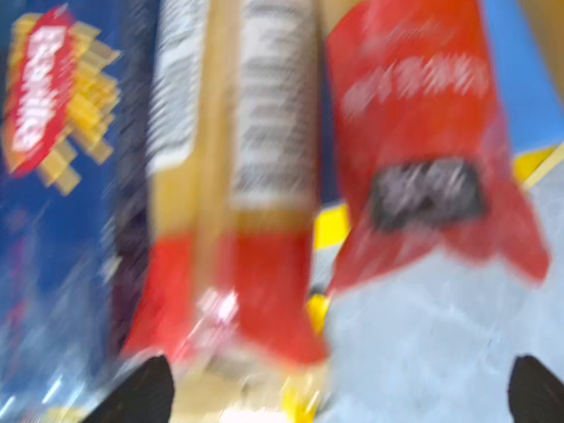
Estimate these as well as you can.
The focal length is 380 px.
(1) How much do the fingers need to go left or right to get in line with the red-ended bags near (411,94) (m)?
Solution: 0.027 m to the right
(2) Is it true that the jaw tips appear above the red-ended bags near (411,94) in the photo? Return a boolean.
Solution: false
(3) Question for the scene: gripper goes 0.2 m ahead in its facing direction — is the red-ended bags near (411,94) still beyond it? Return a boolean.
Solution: false
